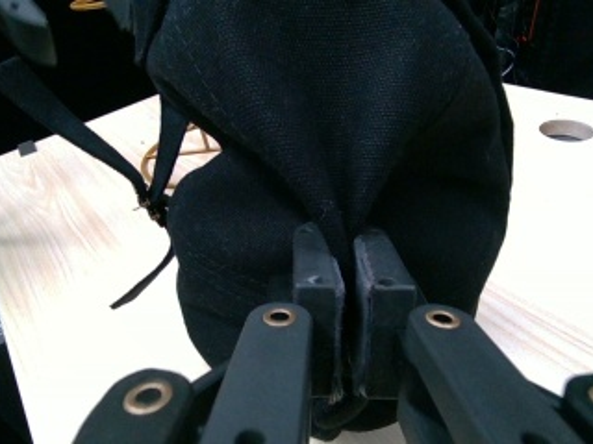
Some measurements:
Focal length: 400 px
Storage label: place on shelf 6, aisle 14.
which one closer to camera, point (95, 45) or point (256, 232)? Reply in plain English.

Should be point (256, 232).

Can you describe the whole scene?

A dark gripper is holding a black fabric item above a pale, wood-grained table. A thin strap with a small buckle hangs to the left, and part of a tan, ring-like object shows behind it. A round hole is visible in the tabletop on the right, and the background is dark.

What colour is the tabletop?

Pale cream wood

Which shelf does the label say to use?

The label says to use shelf 6.

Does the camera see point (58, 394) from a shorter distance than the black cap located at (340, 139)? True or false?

false

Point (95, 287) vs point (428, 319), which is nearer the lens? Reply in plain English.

Looks like point (428, 319).

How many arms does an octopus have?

An octopus has eight arms.

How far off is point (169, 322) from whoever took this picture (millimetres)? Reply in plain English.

It's roughly 290 millimeters from the lens.

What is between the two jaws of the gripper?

A piece of the dark fabric item is pinched between the jaws.

